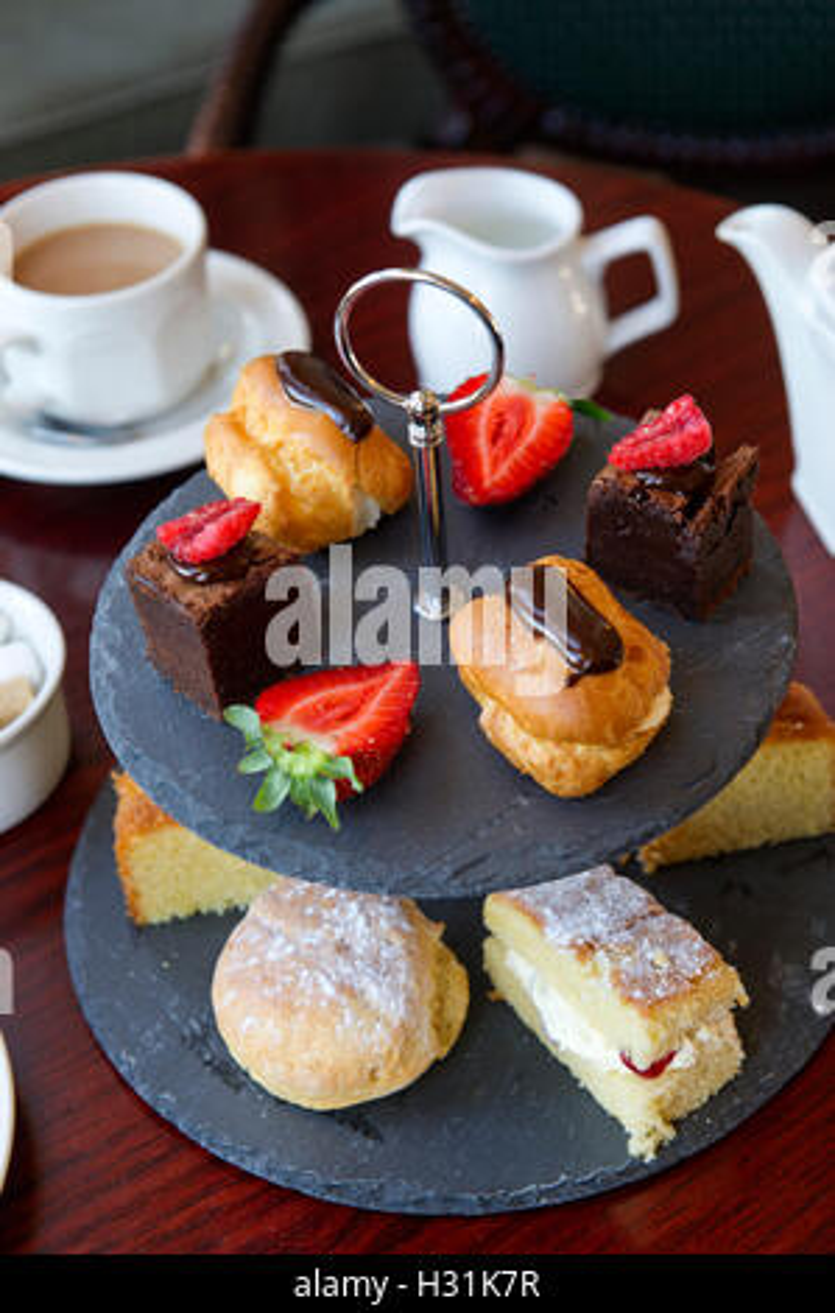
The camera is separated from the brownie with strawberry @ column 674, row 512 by 63 centimeters.
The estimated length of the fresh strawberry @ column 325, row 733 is 5 centimeters.
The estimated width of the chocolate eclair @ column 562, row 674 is 5 centimeters.
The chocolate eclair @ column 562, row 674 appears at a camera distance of 59 centimeters.
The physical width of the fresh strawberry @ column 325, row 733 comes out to 3 centimeters.
